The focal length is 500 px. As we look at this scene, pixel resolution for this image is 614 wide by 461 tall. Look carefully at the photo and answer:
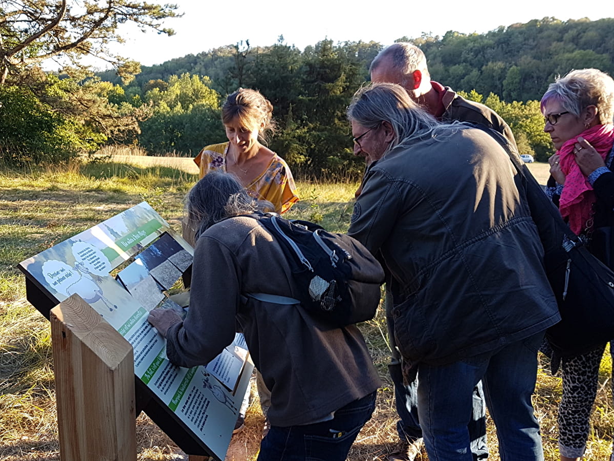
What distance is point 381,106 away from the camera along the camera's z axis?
176 cm

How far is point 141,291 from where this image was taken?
2.00 metres

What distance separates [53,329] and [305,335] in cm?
74

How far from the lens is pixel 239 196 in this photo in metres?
1.72

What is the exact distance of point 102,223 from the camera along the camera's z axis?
2.14m

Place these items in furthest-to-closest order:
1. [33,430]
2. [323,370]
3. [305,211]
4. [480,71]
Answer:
1. [480,71]
2. [305,211]
3. [33,430]
4. [323,370]

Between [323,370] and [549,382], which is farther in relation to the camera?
[549,382]

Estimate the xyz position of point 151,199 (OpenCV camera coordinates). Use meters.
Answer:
(-2.84, -0.56, 8.83)

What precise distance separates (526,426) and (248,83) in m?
17.1

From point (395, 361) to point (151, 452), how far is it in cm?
140

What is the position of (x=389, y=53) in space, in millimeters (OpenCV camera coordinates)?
(396, -860, 2444)

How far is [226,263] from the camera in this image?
1499mm

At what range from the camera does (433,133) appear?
1687 mm

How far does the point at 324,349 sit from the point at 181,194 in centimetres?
980

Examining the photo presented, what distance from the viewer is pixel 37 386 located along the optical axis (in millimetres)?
2990

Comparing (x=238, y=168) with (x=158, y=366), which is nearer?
(x=158, y=366)

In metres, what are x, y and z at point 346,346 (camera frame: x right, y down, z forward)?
(0.13, 0.39, 1.69)

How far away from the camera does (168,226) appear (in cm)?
264

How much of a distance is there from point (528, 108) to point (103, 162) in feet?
164

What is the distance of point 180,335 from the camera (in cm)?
160

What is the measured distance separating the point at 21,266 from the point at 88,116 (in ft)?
54.9

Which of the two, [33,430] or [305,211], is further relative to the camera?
[305,211]

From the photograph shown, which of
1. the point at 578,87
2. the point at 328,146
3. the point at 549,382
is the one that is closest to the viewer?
the point at 578,87
